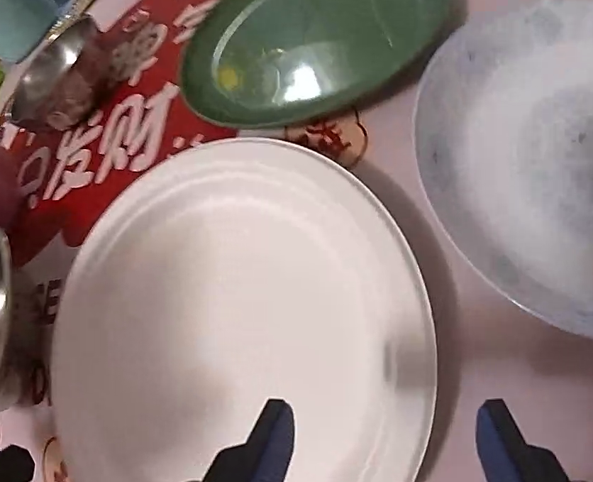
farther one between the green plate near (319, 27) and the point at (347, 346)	the green plate near (319, 27)
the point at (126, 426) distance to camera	21.4 cm
